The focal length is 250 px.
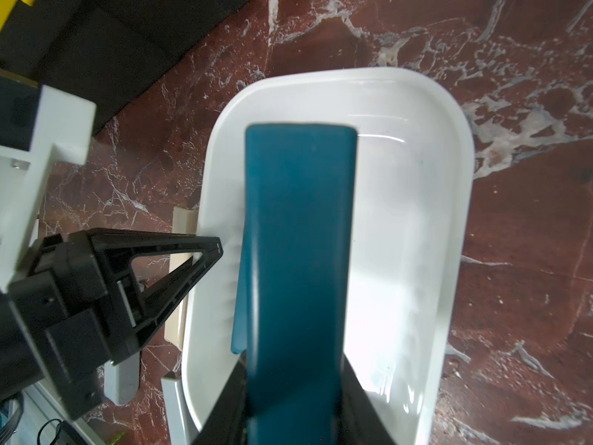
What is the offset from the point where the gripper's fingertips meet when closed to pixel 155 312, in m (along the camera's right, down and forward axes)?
(-0.088, 0.003, 0.061)

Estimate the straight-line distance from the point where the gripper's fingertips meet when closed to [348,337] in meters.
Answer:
0.123

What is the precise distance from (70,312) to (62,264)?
0.066 ft

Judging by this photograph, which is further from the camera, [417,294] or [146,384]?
[146,384]

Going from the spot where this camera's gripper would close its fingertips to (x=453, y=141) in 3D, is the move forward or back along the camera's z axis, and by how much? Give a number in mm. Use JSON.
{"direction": "forward", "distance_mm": 25}

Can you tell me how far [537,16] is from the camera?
0.506ft

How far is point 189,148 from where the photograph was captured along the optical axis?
282 millimetres

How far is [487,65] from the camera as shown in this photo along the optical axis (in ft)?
0.542

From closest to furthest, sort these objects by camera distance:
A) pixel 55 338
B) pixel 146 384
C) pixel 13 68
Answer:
pixel 55 338 → pixel 13 68 → pixel 146 384

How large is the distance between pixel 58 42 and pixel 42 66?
0.127ft

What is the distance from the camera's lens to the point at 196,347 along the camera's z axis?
194 mm

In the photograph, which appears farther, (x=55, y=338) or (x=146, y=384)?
(x=146, y=384)

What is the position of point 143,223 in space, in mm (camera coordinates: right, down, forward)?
(-201, 0, 321)

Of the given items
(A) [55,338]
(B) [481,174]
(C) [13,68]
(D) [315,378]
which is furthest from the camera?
(C) [13,68]

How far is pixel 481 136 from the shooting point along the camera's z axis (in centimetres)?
16.7

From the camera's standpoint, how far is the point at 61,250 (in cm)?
12.5

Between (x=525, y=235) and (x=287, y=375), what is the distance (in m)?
0.175

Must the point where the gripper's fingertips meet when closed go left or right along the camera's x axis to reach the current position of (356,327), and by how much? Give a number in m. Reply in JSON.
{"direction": "right", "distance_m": 0.049}

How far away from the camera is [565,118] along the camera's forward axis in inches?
5.92

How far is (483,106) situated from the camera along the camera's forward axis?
0.167 m

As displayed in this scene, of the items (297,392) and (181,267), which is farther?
(181,267)

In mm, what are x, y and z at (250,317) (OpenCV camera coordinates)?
(-12, 23, 66)

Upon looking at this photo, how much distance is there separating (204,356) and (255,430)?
0.494 ft

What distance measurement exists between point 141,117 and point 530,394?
444mm

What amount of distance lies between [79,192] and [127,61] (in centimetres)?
24.1

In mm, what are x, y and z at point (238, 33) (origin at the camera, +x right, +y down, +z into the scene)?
(-59, -179, 249)

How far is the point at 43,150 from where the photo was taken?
0.374ft
